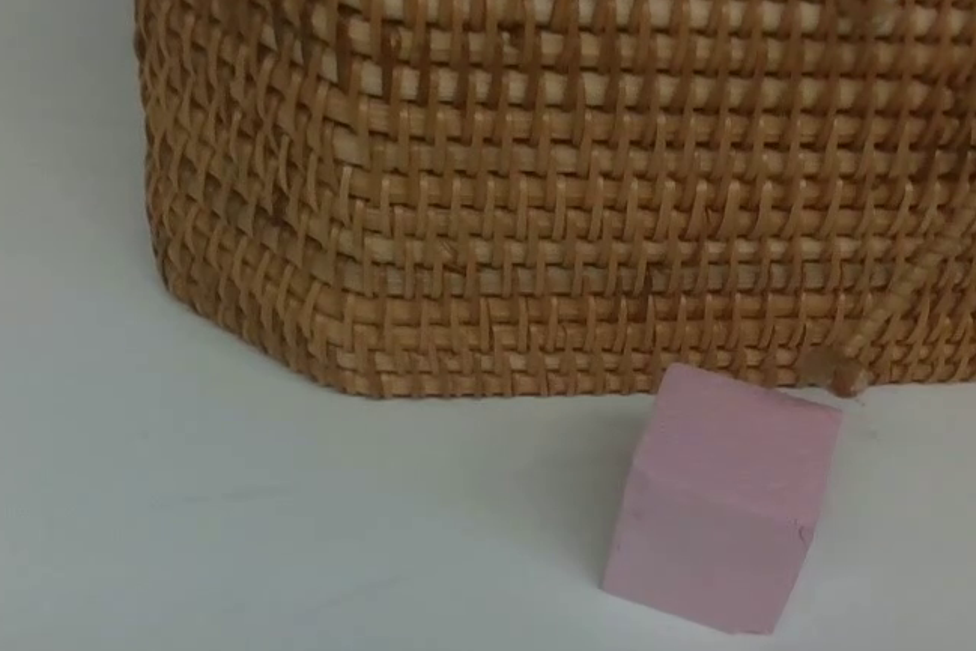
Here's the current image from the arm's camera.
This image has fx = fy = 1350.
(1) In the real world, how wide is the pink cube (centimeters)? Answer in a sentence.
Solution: Side to side, the width of the pink cube is about 3.3 centimeters.
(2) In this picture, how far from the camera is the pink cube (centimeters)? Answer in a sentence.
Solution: Seen from the camera, the pink cube lies at a depth of 25.1 centimeters.
